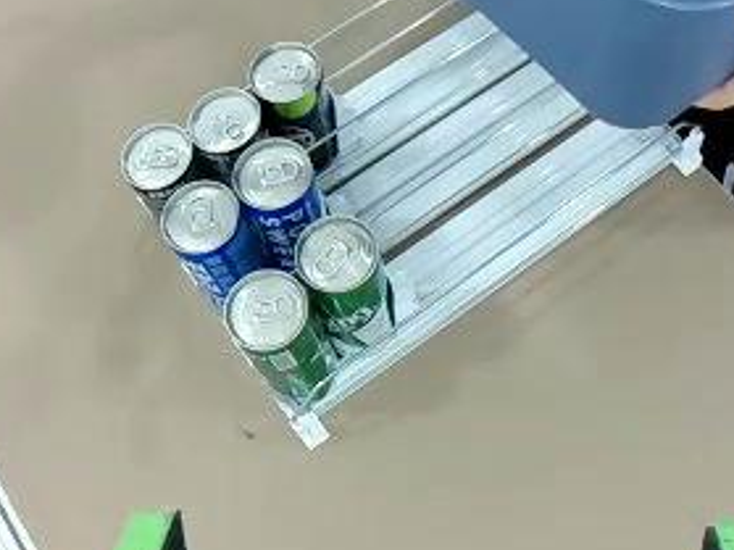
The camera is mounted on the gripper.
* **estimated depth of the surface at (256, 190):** 598 millimeters
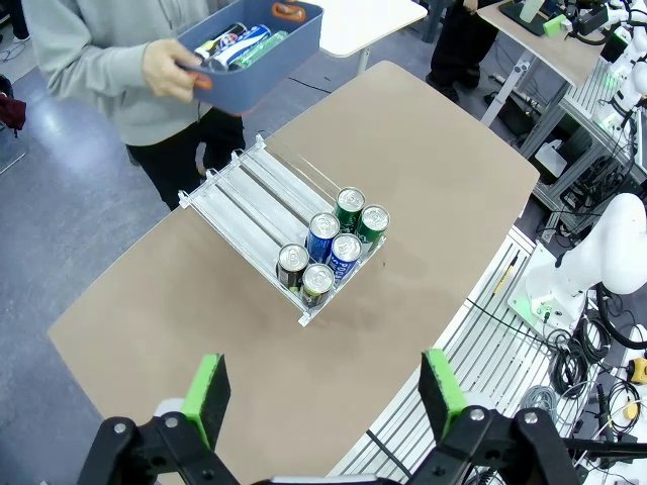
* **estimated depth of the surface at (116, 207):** 1675 millimeters
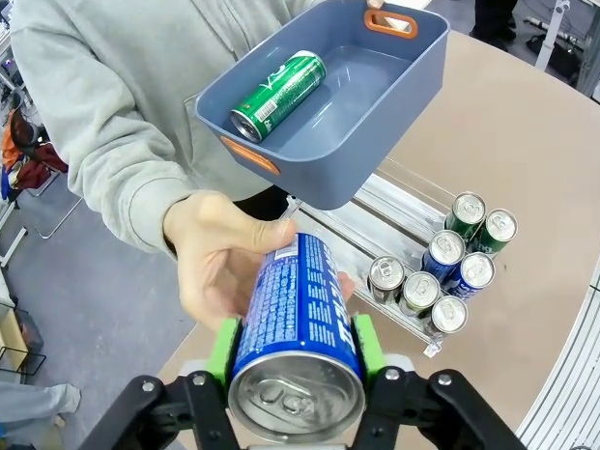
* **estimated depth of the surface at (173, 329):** 1563 millimeters
